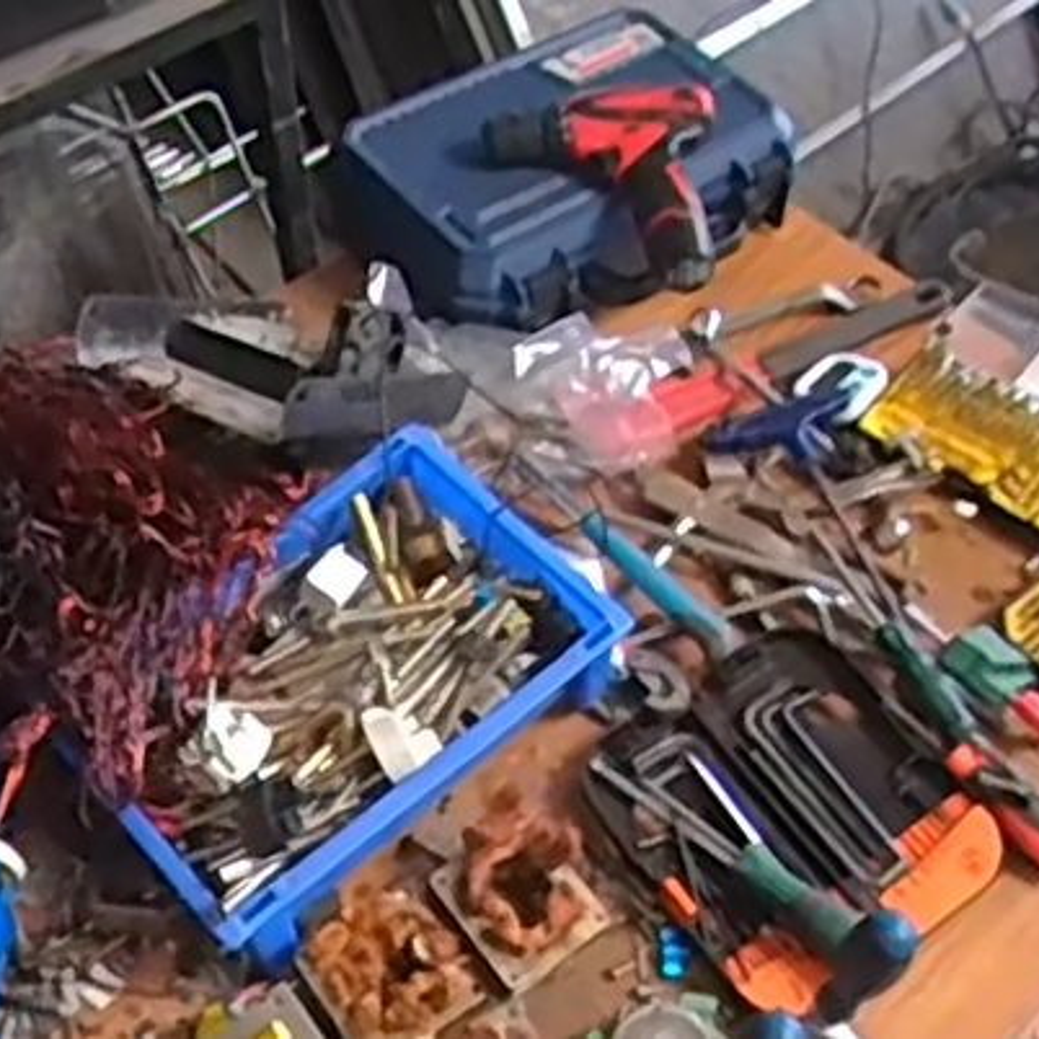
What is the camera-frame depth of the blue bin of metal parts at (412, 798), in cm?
89.8
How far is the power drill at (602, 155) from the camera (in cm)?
115.1
